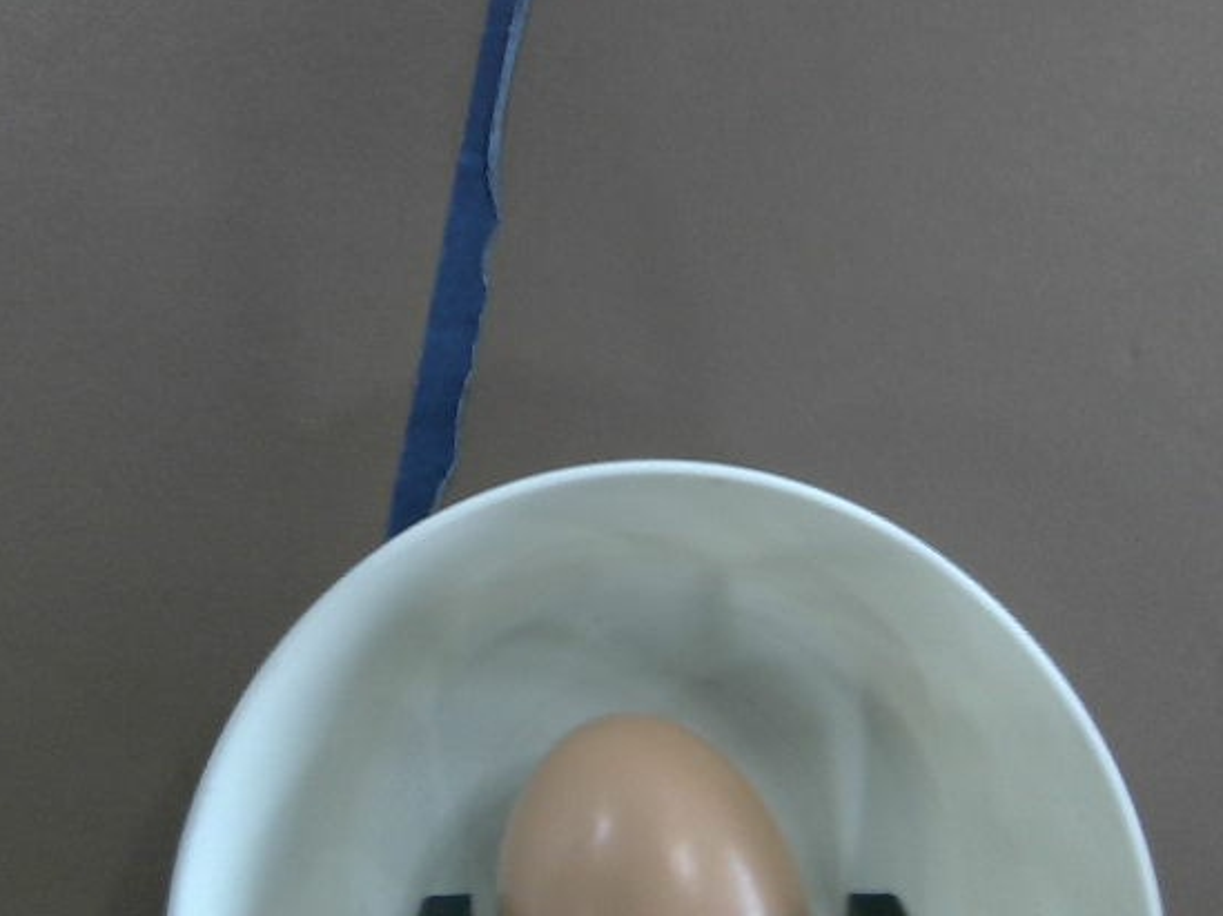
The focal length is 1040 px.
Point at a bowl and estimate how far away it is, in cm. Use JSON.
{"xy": [930, 765], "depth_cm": 16.1}
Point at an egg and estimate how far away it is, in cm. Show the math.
Pixel: (633, 821)
Opposite edges: (511, 815), (771, 815)
Apparent size = 771 - 511 = 260 px
Real size ≈ 4.0 cm
Distance = focal length · real size / apparent size = 1040 · 4.0 / 260 = 16.0 cm
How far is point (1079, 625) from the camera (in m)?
0.177
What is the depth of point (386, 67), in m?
0.199
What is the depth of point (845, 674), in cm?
16.9
